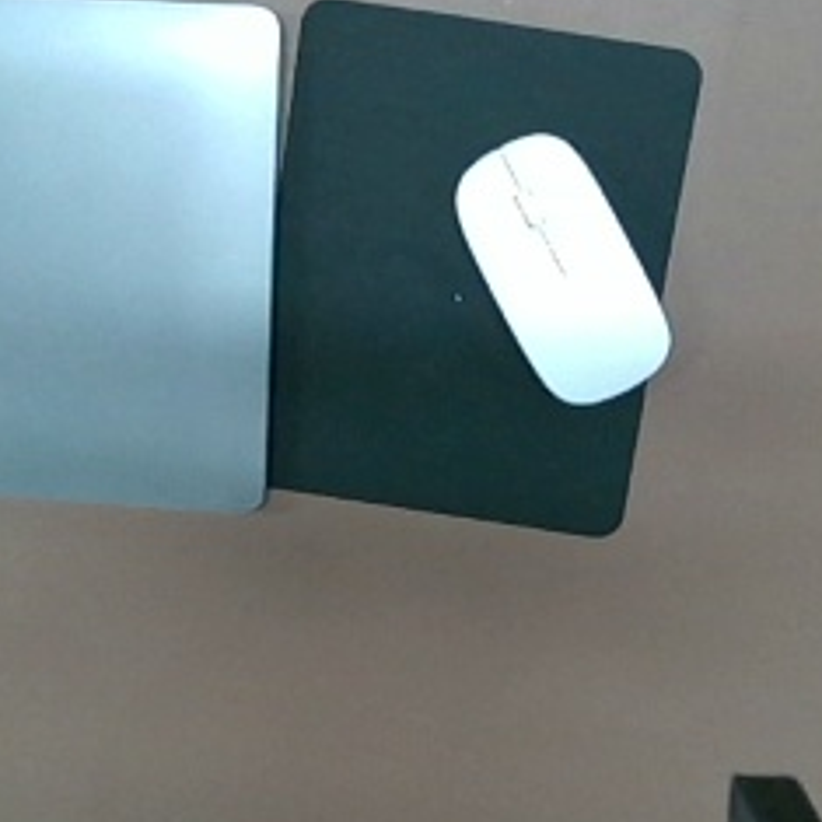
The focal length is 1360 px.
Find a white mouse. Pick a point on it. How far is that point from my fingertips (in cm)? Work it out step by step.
Where the fingertips would meet: pixel (331, 807), depth ≈ 16.4 cm
White mouse: pixel (557, 260), depth ≈ 52.9 cm
Forward = object depth - fingertip depth = 52.9 - 16.4 = 36.5 cm
Right of the fingertips ≈ 6.5 cm
Down from the fingertips ≈ -7.6 cm
Total distance = √(forward² + right² + down²) = √(36.5² + 6.5² + (-7.6)²) = 37.8 cm
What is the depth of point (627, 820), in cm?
60.3
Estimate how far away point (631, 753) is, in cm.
59.8
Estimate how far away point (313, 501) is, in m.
0.58
